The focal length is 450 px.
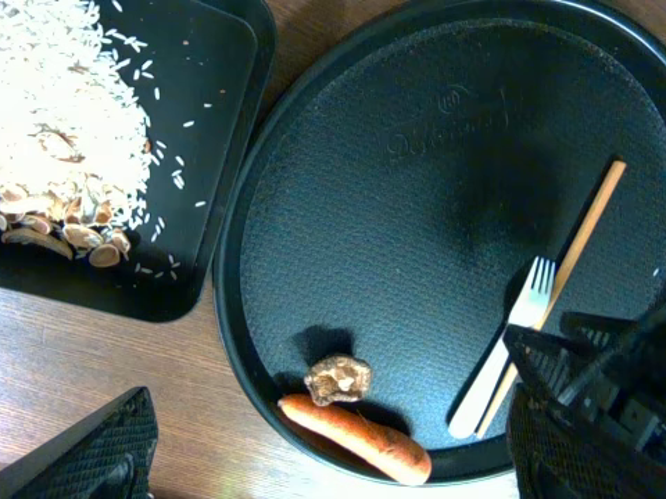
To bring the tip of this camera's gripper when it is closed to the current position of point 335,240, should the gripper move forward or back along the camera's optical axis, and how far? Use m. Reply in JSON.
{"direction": "forward", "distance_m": 0.208}

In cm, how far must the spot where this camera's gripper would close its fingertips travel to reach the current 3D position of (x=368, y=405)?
27.1

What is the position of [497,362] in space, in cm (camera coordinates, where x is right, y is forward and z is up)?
(13.0, 35.3, -8.9)

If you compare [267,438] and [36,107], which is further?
[267,438]

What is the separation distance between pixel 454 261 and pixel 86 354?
26.2 cm

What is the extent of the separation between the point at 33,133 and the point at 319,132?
0.160 meters

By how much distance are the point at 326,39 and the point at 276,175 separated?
8.6cm

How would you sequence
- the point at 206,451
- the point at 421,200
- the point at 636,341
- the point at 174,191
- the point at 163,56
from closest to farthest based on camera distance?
1. the point at 636,341
2. the point at 163,56
3. the point at 174,191
4. the point at 421,200
5. the point at 206,451

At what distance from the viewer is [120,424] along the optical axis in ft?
0.264

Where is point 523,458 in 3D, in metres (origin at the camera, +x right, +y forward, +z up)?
(0.038, 0.088, -0.041)

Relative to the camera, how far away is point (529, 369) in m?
0.274

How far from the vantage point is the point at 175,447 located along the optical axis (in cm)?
33.9

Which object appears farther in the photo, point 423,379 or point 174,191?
point 423,379

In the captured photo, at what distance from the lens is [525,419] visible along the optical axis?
8.8 cm

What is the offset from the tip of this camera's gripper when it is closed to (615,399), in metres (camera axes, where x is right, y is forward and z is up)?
(0.139, 0.122, -0.040)

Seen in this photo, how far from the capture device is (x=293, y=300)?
312 mm

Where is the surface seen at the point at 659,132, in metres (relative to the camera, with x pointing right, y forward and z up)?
(0.231, 0.314, 0.083)

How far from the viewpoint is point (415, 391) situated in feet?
1.157

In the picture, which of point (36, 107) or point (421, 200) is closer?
point (36, 107)

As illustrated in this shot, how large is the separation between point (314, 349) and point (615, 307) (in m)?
0.243

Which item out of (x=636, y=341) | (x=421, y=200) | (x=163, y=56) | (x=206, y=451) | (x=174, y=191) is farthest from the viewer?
(x=206, y=451)

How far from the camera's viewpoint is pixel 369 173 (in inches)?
11.49

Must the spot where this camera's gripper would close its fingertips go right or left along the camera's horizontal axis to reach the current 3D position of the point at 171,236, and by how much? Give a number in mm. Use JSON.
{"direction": "left", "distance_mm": 101}

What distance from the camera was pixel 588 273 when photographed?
1.125ft

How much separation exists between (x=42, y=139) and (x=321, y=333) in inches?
8.24

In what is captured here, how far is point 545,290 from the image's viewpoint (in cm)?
33.6

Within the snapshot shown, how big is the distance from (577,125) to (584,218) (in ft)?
0.224
